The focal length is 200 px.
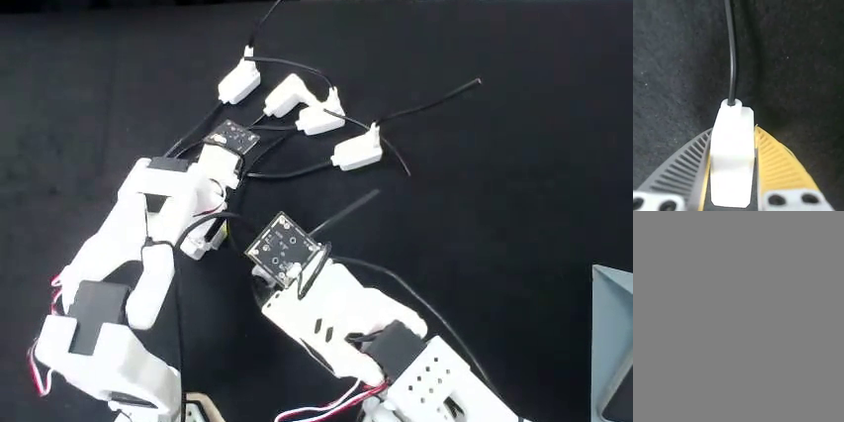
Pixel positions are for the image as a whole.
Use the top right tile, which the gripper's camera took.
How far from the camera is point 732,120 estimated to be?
0.341ft

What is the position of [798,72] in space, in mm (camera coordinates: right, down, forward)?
(31, -18, 106)

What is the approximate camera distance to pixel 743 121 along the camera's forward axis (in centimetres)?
10.6

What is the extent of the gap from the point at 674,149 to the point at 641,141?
0.021 meters

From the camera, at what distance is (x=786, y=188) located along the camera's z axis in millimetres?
78

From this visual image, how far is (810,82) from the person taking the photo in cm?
10.8

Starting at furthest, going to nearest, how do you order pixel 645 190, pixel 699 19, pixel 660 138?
pixel 660 138 > pixel 699 19 > pixel 645 190

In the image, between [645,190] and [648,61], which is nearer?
[645,190]

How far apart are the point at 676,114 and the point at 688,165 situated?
0.037m

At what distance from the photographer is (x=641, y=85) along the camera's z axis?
109mm

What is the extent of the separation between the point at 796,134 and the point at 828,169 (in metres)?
0.035

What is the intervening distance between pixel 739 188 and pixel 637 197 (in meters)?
0.052

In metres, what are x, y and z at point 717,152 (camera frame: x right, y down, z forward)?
(-0.010, 0.023, 0.097)

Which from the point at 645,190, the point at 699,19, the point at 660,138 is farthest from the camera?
the point at 660,138

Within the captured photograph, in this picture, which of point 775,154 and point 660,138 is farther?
point 660,138

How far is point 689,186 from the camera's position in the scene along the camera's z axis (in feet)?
0.264

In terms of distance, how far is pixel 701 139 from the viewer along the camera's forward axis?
107 mm

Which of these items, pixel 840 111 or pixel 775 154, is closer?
pixel 775 154

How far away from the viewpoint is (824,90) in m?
0.110

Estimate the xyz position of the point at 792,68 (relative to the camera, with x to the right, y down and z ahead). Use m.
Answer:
(0.028, -0.019, 0.106)

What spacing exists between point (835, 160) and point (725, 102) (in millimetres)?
80

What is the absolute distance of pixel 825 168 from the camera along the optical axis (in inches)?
5.16

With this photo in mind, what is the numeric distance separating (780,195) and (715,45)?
0.074 meters
